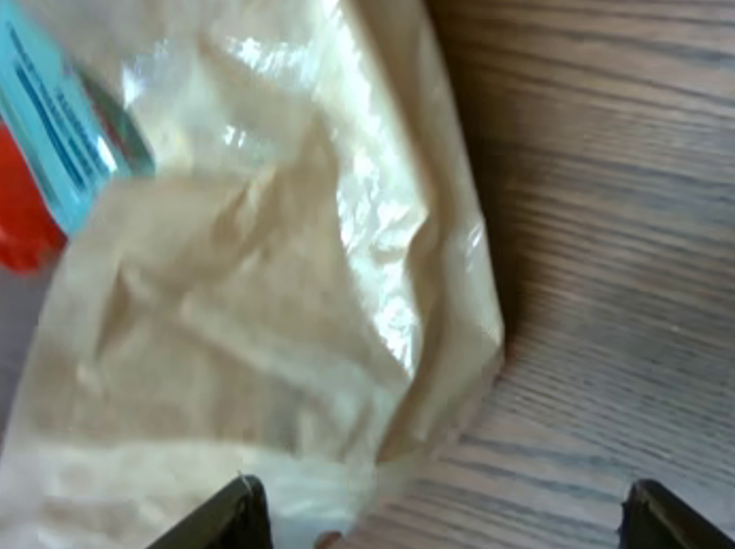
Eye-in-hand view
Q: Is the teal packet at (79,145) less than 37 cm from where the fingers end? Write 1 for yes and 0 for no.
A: 1
